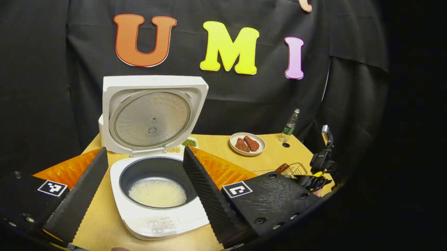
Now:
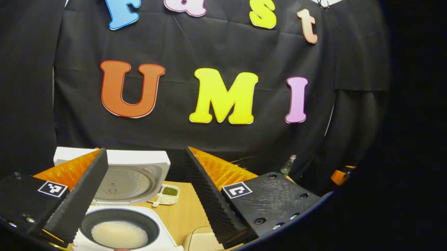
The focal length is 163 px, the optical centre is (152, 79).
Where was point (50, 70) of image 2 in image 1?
[63, 28]
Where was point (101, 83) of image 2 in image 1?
[115, 35]
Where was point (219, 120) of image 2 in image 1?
[227, 68]
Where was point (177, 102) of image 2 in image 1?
[189, 51]
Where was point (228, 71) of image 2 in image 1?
[232, 25]
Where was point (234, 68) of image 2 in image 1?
[238, 23]
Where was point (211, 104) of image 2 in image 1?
[219, 54]
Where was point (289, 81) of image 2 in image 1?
[287, 39]
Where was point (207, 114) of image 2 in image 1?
[216, 63]
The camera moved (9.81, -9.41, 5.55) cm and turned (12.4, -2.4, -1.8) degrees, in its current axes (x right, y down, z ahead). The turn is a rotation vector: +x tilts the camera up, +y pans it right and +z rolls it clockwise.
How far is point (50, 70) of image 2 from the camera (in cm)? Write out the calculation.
Same point in image 1: (63, 28)
Lens distortion: too large to triangulate
Depth by eye ~ 68.3 cm
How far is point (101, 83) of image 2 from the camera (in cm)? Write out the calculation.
Same point in image 1: (115, 35)
Lens distortion: too large to triangulate
Depth by eye ~ 75.4 cm
